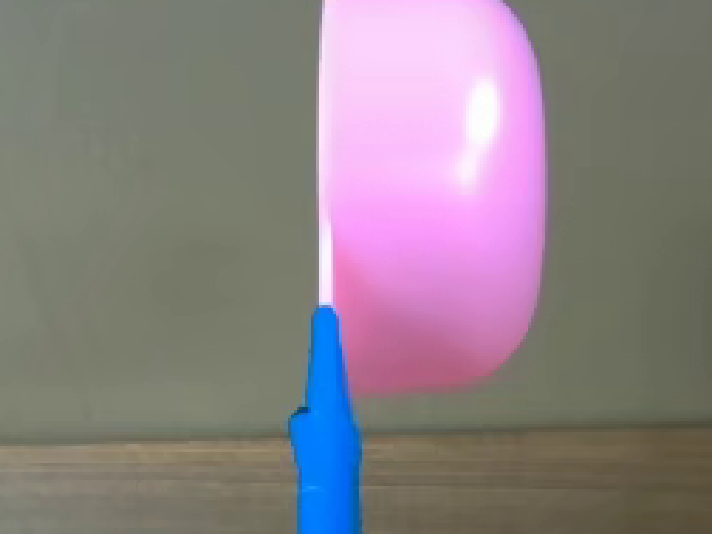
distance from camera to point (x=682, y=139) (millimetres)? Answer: 443
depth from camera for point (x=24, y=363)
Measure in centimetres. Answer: 56
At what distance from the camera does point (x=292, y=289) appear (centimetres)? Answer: 51
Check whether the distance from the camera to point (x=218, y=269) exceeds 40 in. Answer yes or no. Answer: no
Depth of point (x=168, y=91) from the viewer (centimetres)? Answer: 44
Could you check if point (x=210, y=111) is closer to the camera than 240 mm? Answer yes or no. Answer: no
